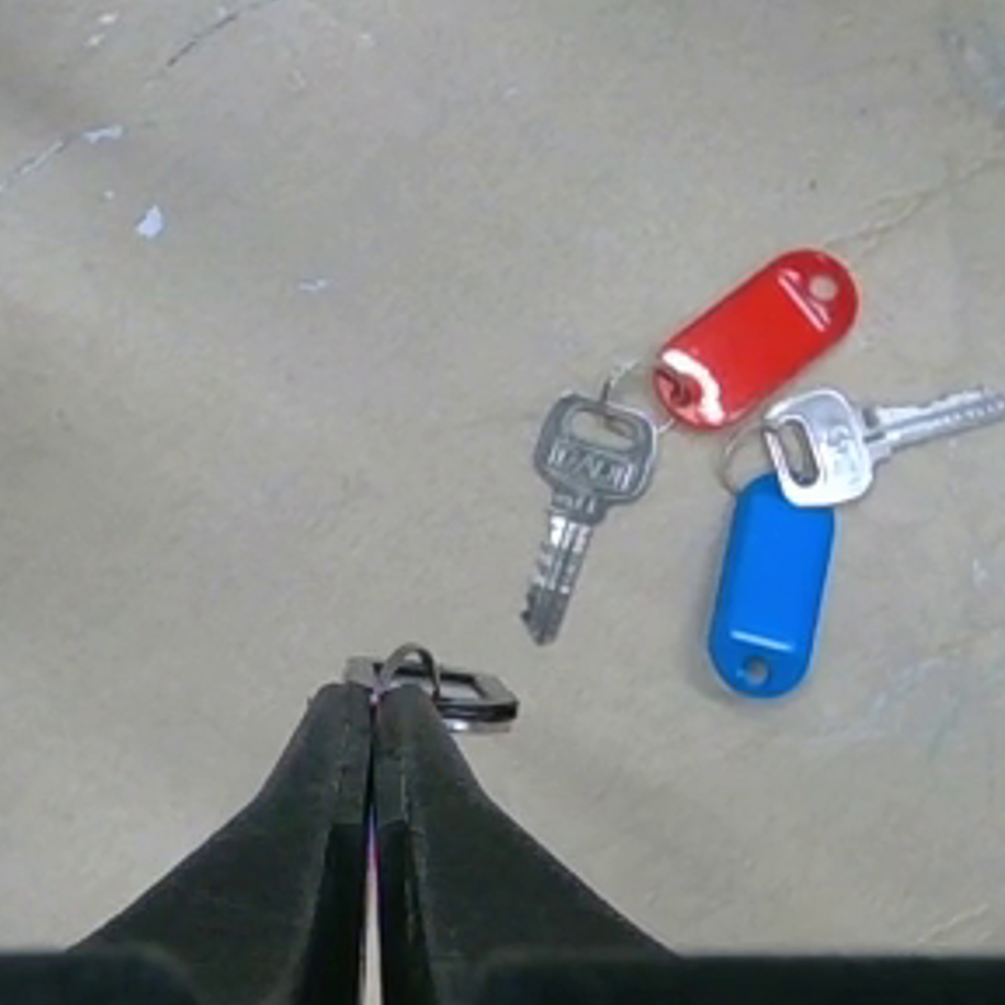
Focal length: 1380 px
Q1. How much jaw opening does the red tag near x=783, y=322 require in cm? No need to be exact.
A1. 2

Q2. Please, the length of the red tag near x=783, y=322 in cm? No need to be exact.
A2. 5

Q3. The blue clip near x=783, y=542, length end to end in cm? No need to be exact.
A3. 4

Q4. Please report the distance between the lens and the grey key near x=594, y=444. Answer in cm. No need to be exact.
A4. 29

